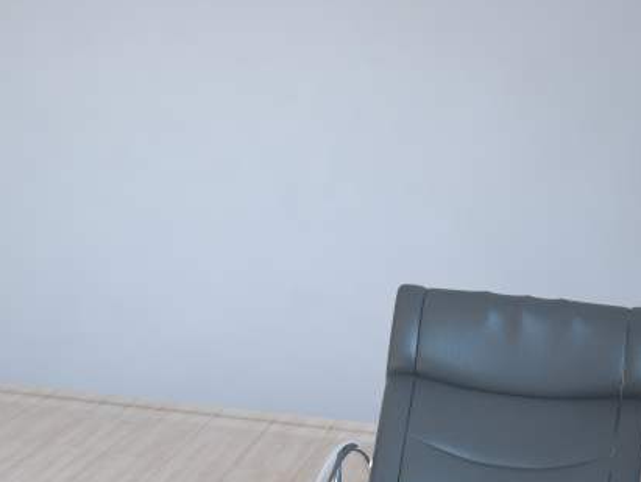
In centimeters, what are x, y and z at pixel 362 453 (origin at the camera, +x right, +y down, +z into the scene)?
(11, 55, 356)

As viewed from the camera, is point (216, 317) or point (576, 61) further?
point (216, 317)

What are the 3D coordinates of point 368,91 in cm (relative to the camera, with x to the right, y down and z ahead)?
(20, -60, 557)

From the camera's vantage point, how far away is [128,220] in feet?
19.2

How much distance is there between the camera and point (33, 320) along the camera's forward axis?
600cm

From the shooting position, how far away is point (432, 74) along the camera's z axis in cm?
551

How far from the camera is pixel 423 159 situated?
5565 millimetres

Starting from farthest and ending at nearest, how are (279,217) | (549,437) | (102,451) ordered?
1. (279,217)
2. (102,451)
3. (549,437)

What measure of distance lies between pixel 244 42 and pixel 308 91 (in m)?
0.32

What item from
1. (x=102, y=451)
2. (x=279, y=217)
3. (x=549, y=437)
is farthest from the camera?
(x=279, y=217)

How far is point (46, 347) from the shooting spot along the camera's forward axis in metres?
6.00

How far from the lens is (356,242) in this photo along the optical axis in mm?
5666

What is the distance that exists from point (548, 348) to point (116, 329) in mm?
2652

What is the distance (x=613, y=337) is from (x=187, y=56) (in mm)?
2602

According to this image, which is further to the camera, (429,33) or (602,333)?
(429,33)

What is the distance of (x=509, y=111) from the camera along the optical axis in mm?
5468

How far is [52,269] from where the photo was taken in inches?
234

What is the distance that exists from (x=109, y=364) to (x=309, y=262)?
989 mm

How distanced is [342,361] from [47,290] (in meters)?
1.30

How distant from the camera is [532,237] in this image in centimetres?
552

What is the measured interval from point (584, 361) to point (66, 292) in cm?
288

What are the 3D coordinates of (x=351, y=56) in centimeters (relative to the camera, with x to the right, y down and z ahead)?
(13, -73, 557)

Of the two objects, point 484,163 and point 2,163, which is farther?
point 2,163
